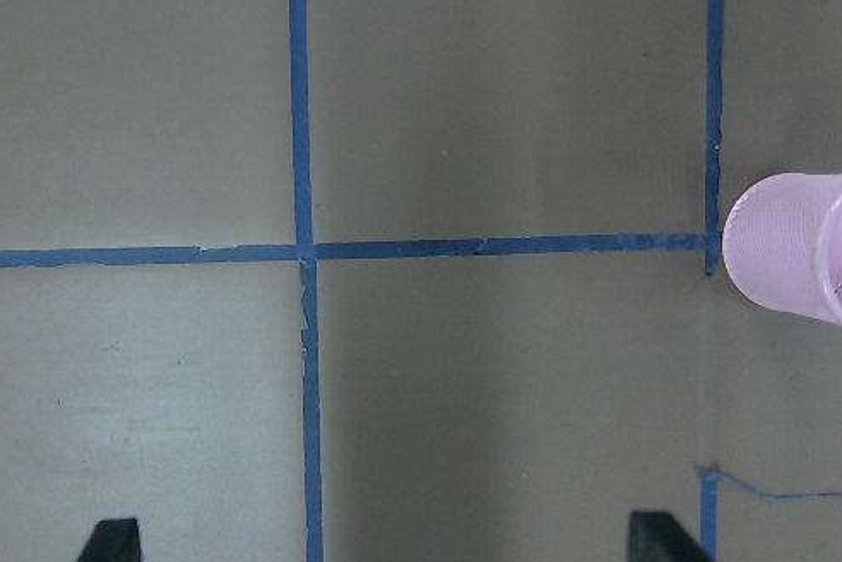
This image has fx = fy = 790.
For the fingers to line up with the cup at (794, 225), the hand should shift 23 cm to the right.
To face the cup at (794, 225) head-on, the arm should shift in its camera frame up.
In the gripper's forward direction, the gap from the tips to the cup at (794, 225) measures 24 cm.
